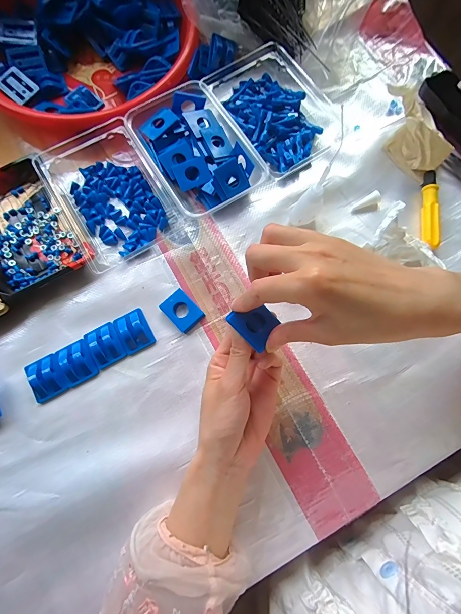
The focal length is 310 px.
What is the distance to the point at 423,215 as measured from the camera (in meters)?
0.383

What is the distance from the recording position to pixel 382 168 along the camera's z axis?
15.76 inches

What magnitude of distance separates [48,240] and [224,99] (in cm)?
29.5

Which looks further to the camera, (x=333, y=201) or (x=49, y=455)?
(x=333, y=201)

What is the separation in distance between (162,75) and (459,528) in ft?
1.882

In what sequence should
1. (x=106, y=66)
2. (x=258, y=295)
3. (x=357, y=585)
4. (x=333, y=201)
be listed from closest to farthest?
1. (x=258, y=295)
2. (x=357, y=585)
3. (x=333, y=201)
4. (x=106, y=66)

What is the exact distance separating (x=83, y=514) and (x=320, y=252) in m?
0.331

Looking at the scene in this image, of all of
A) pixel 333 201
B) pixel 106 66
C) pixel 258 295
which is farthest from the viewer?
pixel 106 66

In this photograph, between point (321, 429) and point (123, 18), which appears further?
point (123, 18)

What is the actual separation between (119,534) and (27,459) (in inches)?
4.75

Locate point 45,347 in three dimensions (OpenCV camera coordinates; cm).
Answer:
(-20.5, 4.5, 34.8)

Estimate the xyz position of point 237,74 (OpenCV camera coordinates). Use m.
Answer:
(0.010, -0.323, 0.435)

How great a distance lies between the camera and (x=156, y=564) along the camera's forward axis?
0.241m

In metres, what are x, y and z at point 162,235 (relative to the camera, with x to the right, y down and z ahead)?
(-0.083, -0.087, 0.383)

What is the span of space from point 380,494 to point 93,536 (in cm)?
28.7

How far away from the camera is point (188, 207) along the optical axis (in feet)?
1.287

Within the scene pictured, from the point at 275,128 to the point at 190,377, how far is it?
323 mm

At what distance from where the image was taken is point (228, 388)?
27.1 cm

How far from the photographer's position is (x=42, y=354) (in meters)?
0.347

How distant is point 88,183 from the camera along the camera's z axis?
0.393 m

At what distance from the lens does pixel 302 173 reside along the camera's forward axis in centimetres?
40.8

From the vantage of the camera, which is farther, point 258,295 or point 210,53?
point 210,53

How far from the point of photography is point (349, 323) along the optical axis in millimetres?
219
